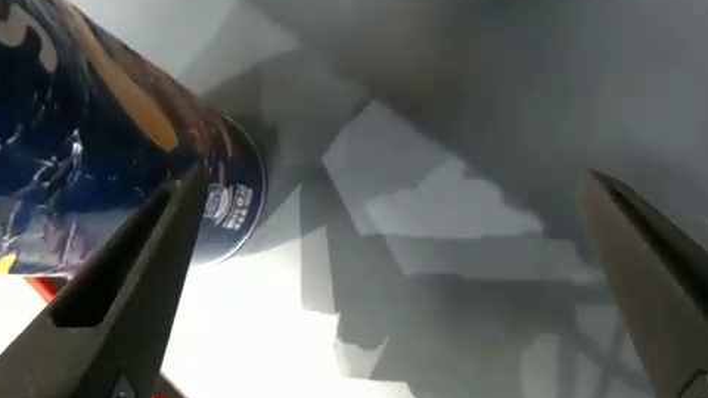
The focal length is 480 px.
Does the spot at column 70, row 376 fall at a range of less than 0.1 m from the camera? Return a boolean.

true

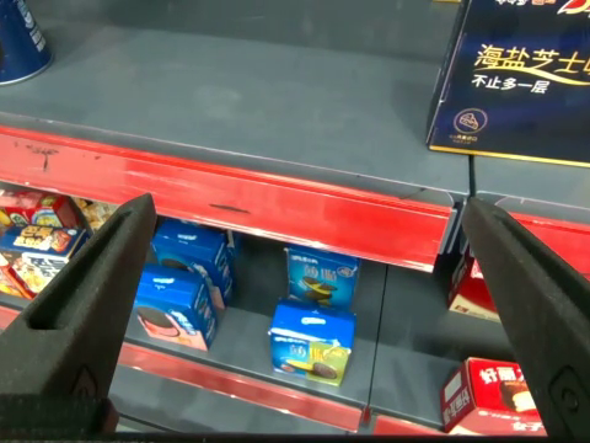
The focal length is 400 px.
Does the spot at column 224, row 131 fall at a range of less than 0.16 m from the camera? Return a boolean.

false

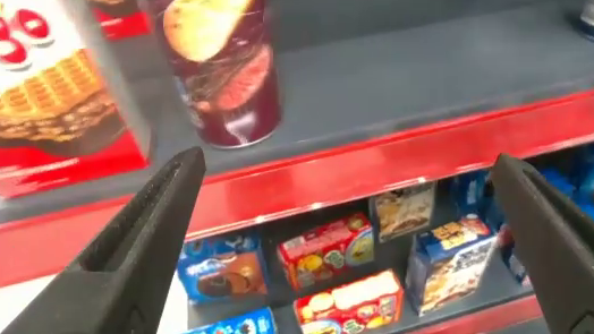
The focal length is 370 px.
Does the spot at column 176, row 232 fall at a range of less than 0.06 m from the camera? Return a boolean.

false

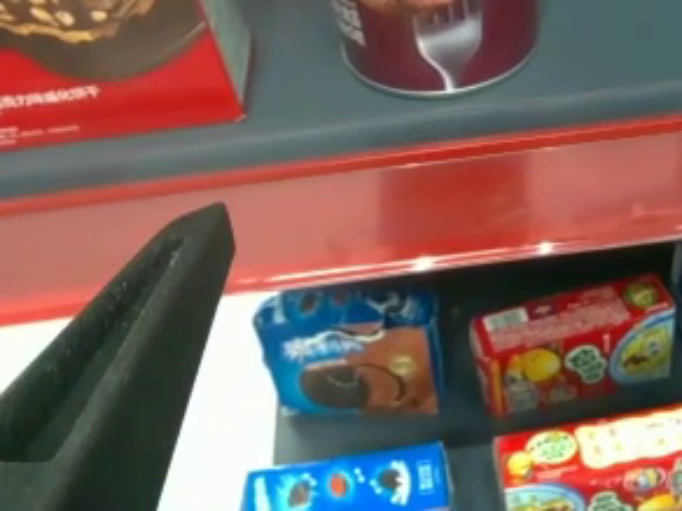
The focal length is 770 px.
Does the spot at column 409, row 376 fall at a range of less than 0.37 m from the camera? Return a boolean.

false

